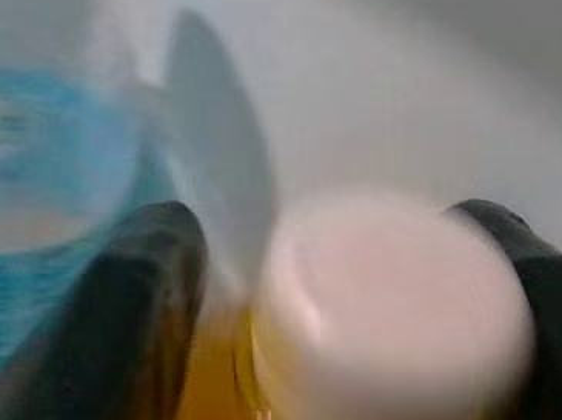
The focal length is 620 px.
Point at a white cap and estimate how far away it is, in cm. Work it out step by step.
Location: (391, 334)
Edges: (253, 326), (531, 326)
Apparent size = 531 − 253 = 278 px
True size ≈ 3.0 cm
Depth = focal length × true size / apparent size = 620 × 3.0 / 278 = 6.7 cm
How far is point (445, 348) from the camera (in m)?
0.062
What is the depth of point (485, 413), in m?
0.063
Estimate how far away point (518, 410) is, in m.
0.064
